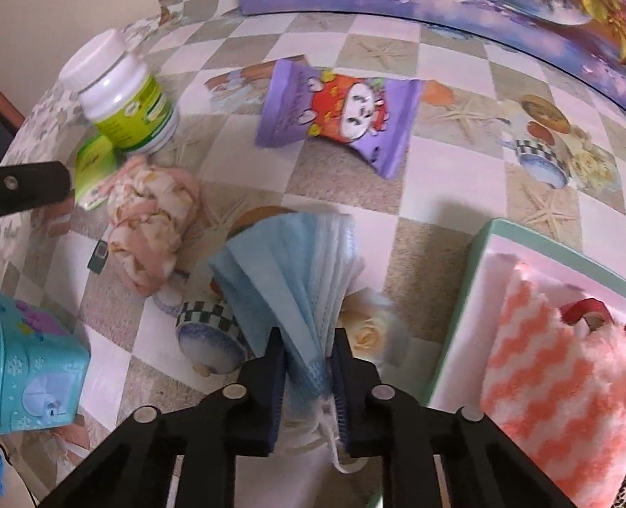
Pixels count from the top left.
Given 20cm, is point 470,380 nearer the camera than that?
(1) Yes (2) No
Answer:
(1) Yes
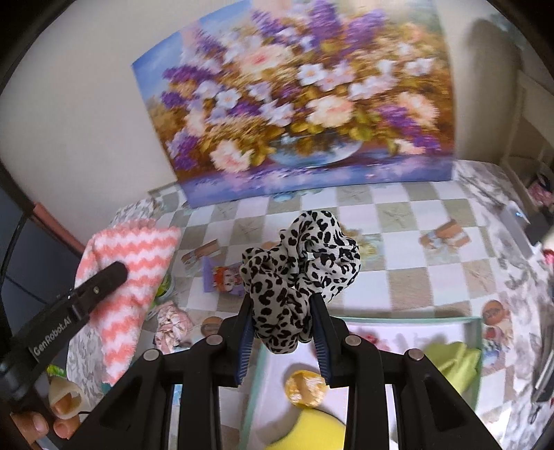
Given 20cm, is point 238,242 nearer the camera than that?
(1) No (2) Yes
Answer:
(1) No
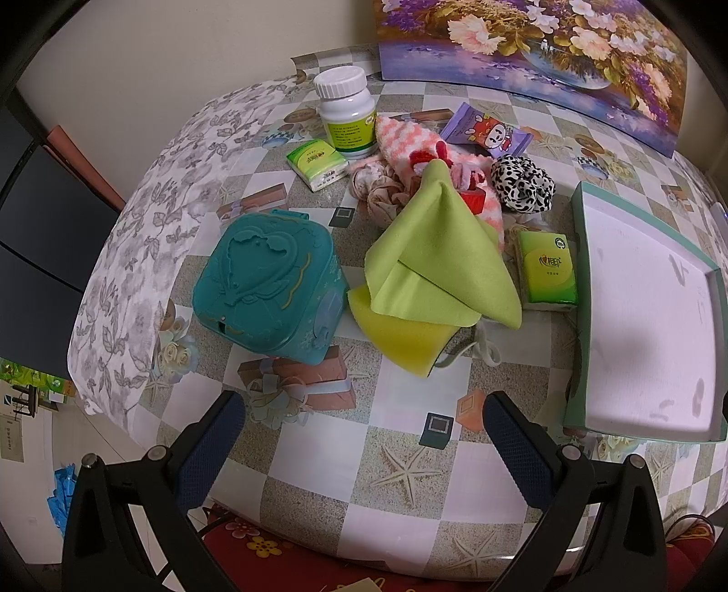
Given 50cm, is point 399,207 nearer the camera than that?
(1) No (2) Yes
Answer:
(2) Yes
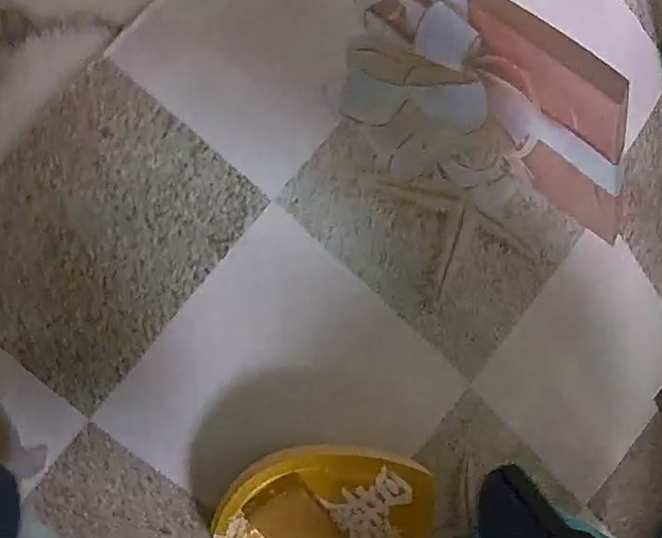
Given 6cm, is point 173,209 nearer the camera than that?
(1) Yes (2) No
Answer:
(2) No
